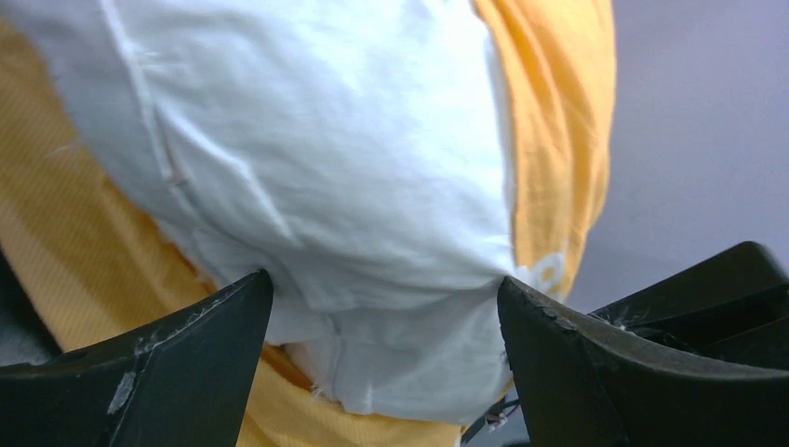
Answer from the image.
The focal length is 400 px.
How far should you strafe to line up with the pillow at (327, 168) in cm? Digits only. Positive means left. 1.5
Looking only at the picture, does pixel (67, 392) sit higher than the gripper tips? no
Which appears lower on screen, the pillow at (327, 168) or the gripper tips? the gripper tips
